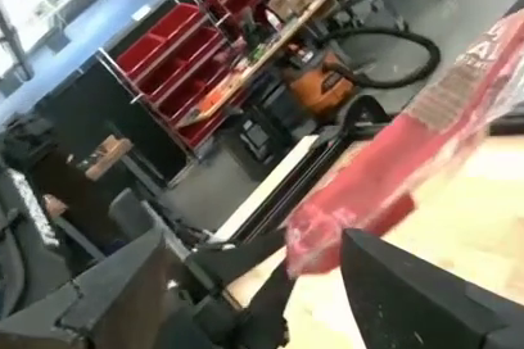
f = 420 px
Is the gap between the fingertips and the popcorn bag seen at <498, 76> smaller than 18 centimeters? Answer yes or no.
yes

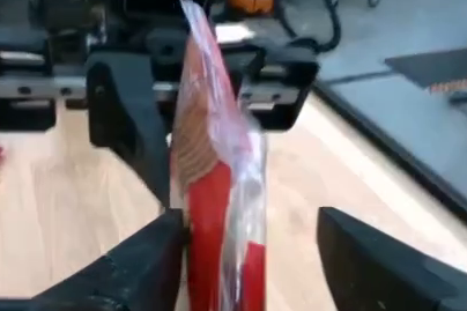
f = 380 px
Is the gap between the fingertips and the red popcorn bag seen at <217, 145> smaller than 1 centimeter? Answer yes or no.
no

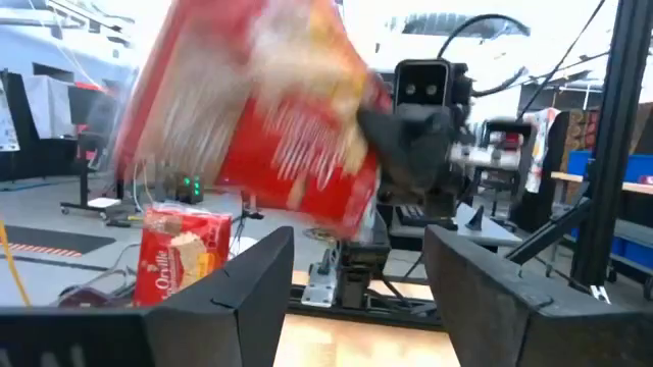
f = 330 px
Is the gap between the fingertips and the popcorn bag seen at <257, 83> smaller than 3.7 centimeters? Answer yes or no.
no

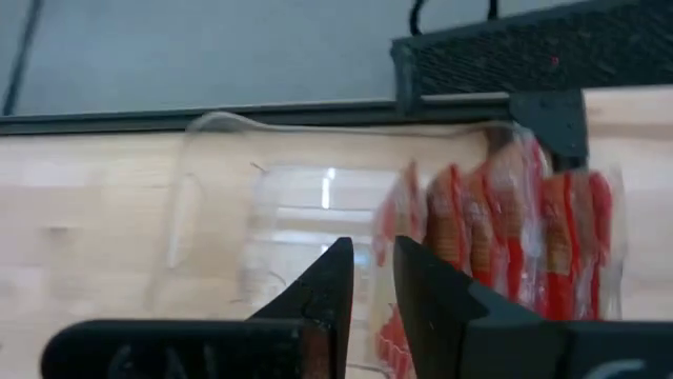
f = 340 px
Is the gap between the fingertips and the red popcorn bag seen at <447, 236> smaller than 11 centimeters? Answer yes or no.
yes

